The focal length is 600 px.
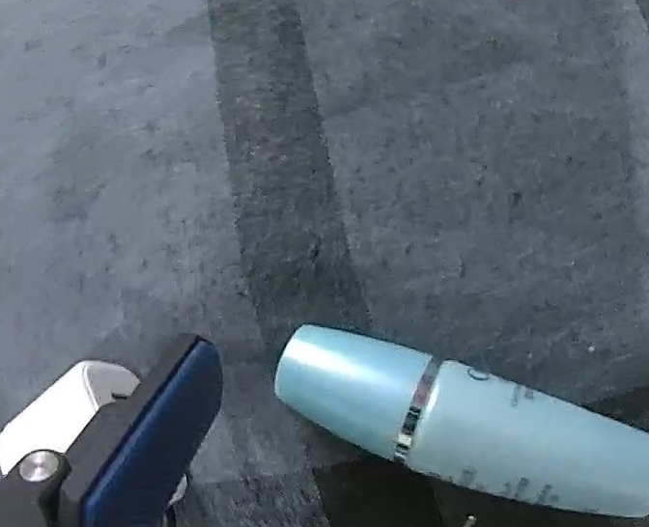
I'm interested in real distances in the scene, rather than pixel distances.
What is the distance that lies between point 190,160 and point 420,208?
0.066 metres

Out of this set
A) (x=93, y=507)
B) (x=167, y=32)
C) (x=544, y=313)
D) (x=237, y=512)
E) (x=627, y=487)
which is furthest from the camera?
(x=167, y=32)

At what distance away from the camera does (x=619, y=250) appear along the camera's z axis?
0.404ft

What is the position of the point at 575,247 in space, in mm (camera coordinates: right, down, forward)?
(57, -3, 127)

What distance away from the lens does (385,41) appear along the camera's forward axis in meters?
0.147

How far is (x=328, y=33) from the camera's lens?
0.500ft

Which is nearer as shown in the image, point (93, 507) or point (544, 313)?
point (93, 507)

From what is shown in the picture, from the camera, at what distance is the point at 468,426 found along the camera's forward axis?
0.115 m

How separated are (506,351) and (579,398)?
20 mm

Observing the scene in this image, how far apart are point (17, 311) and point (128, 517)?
12.0 cm

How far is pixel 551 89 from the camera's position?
0.432ft

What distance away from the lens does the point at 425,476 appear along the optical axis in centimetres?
13.4

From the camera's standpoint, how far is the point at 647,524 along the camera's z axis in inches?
4.53

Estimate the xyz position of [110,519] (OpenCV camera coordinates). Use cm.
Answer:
(-3.3, 3.9, 7.9)

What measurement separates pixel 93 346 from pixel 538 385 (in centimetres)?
12.4

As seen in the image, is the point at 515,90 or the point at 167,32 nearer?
the point at 515,90

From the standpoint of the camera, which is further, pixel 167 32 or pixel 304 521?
pixel 167 32

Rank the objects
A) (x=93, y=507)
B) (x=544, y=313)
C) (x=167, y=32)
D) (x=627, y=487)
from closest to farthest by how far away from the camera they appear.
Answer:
(x=93, y=507)
(x=627, y=487)
(x=544, y=313)
(x=167, y=32)

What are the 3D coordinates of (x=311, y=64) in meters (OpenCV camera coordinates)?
(-0.005, -0.053, 0.153)

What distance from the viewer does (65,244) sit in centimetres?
17.4

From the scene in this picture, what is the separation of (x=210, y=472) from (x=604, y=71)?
14.5 cm

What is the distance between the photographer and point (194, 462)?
15.4cm

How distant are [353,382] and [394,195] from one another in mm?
46
